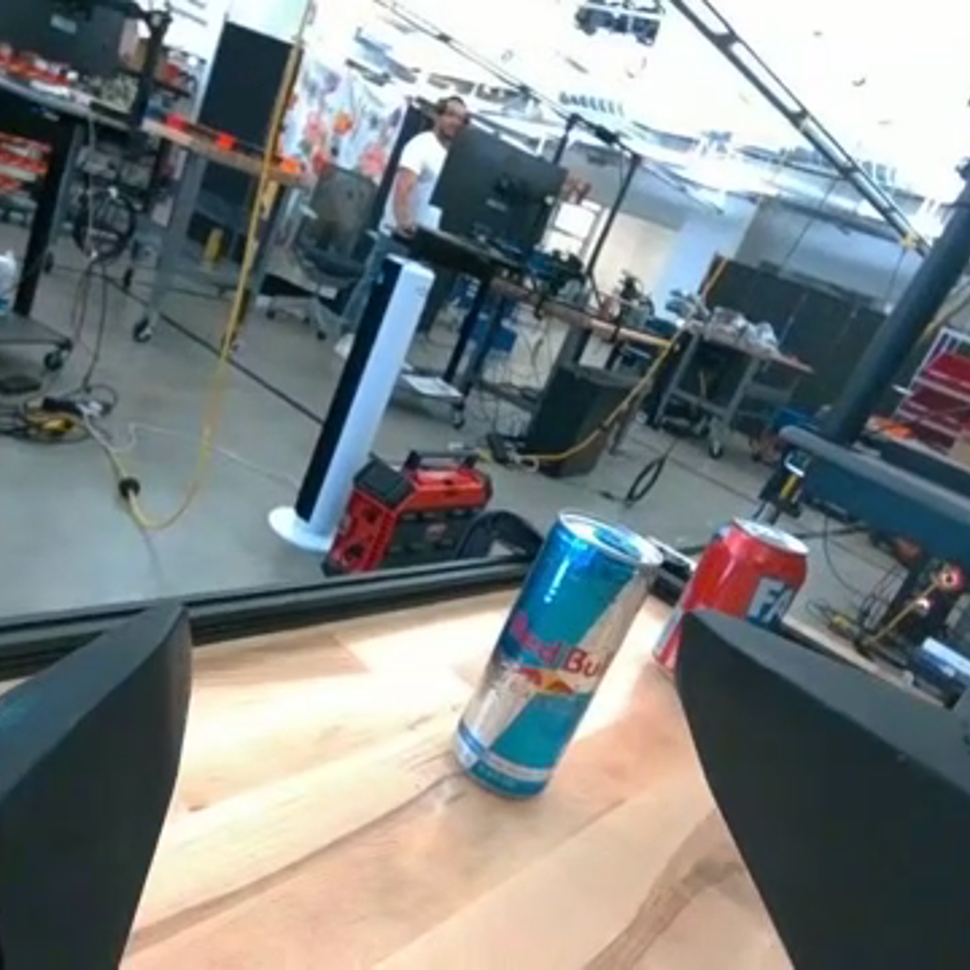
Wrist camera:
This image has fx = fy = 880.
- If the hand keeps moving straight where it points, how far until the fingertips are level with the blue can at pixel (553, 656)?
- 25 cm
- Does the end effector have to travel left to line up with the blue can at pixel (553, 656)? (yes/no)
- No
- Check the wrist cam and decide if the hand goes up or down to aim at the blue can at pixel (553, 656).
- Down
